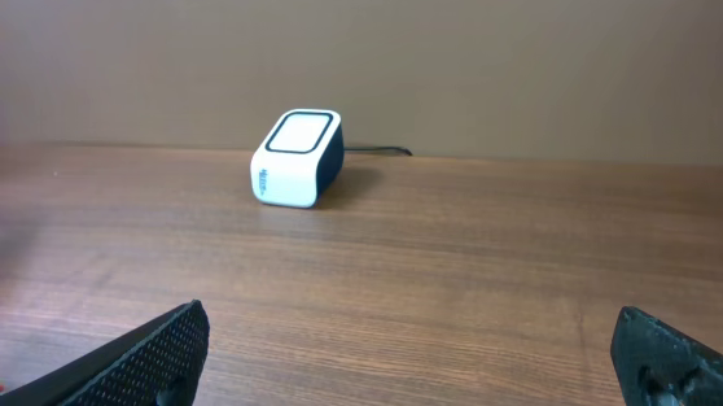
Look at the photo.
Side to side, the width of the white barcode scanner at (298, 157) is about 11.1 centimetres.
